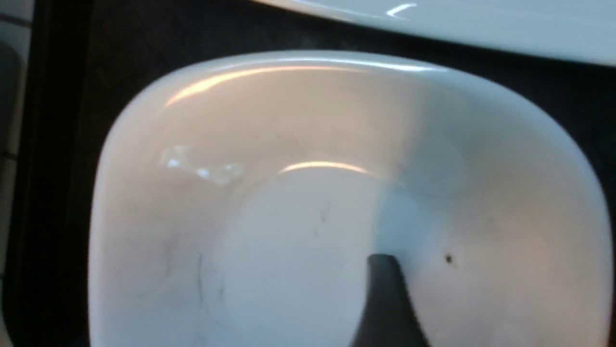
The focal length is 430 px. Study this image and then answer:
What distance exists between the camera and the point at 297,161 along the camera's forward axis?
12.5 centimetres

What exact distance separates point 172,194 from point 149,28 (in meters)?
0.054

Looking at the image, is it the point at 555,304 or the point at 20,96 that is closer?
the point at 555,304

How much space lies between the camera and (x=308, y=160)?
12.4 cm

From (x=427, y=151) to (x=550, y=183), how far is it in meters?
0.029

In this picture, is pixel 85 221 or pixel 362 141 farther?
pixel 85 221

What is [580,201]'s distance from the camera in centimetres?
9.3

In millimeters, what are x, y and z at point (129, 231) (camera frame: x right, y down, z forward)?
(-50, 15, 120)

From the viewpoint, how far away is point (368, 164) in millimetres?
120

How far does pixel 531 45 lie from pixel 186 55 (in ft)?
0.315

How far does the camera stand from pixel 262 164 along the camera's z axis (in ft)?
0.411

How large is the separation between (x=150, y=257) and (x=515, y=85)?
0.366ft

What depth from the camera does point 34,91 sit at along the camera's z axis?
13.9 cm

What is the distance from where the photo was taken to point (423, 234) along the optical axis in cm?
12.2

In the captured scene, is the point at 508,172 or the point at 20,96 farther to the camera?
the point at 20,96

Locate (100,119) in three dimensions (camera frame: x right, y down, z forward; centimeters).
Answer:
(-6.9, -2.0, 14.5)

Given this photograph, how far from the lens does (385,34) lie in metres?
0.122

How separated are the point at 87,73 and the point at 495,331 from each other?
145mm

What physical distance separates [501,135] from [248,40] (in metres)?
0.076

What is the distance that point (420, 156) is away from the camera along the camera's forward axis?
0.113m

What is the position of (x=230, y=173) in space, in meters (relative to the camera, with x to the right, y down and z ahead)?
(-0.023, -0.001, 0.126)
